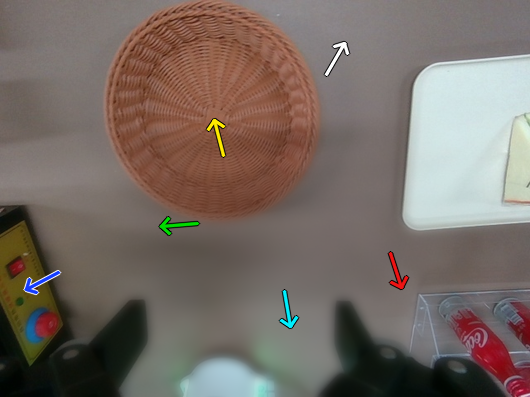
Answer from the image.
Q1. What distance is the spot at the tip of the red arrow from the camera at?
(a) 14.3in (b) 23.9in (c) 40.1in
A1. b

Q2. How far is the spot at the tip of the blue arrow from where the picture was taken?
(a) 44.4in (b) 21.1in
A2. b

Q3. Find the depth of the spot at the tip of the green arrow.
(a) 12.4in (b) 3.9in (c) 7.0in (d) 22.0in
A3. d

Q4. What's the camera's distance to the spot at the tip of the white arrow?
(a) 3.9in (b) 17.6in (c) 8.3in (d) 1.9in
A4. b

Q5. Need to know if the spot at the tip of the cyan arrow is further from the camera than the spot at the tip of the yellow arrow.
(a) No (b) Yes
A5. b

